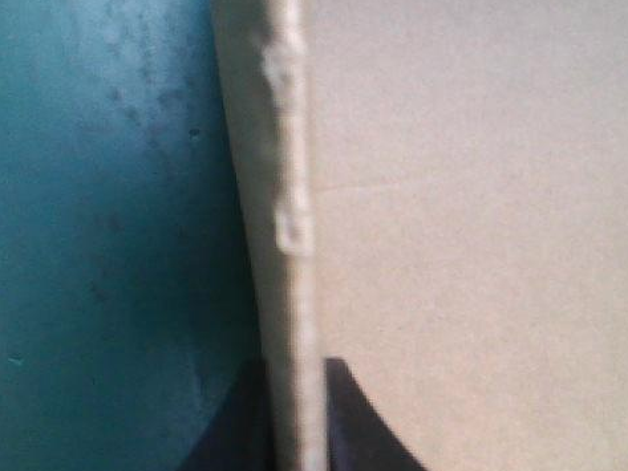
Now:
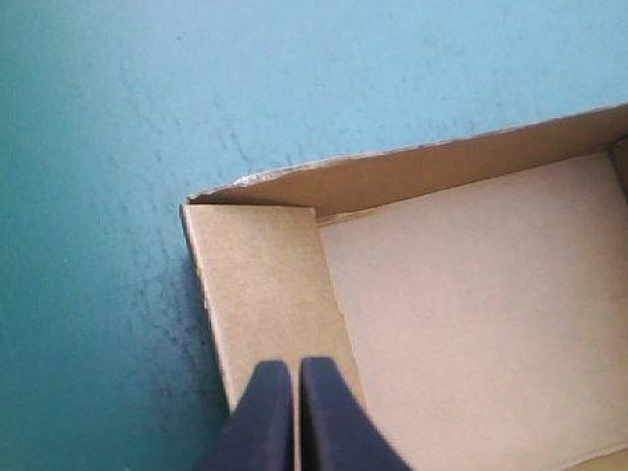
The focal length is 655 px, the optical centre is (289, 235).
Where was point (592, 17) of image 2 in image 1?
out of view
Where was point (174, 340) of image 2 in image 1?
[131, 116]
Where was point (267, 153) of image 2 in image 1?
out of view
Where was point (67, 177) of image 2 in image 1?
out of view
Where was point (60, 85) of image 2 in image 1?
out of view
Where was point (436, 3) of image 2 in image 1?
out of view
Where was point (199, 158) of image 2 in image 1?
out of view
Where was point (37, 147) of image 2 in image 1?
out of view
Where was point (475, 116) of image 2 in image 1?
out of view
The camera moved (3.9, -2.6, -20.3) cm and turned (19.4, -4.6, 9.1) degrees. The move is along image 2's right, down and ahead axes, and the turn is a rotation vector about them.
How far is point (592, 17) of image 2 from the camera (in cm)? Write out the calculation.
In image 1: out of view, so can't triangulate
Estimated depth ≈ 46.2 cm
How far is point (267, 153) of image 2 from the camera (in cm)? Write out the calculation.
In image 1: out of view, so can't triangulate
Estimated depth ≈ 41.5 cm
